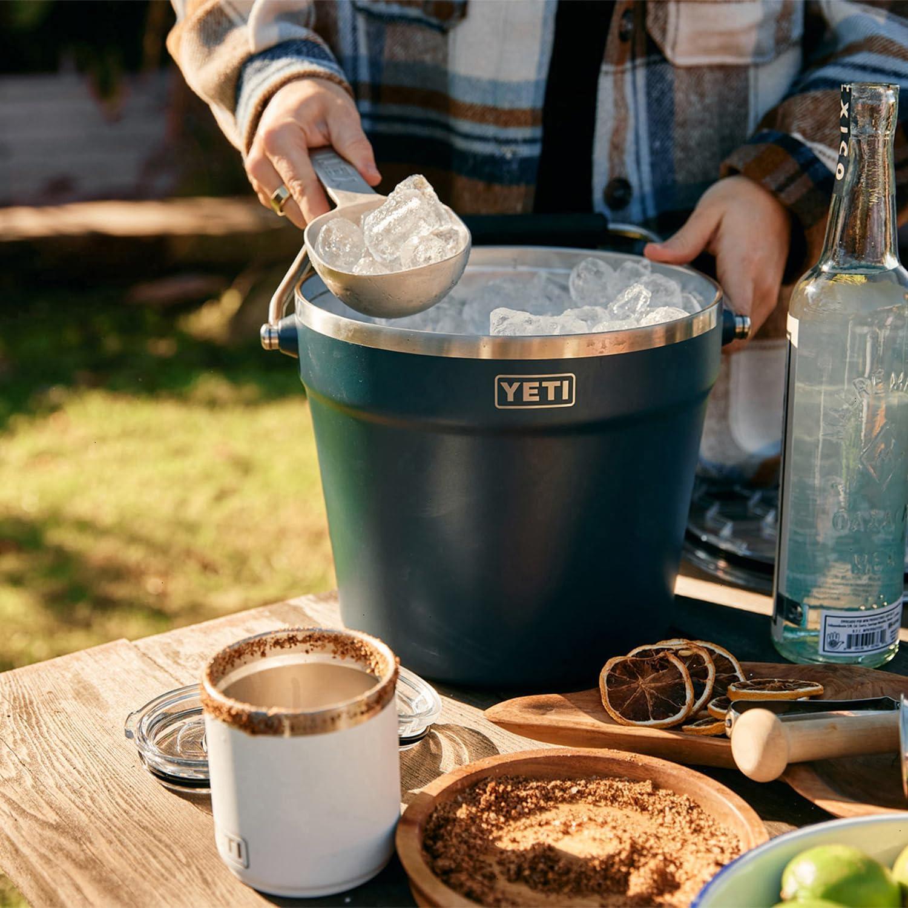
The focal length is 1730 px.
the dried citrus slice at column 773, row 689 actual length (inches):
2
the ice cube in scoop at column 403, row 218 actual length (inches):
2
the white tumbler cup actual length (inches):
5
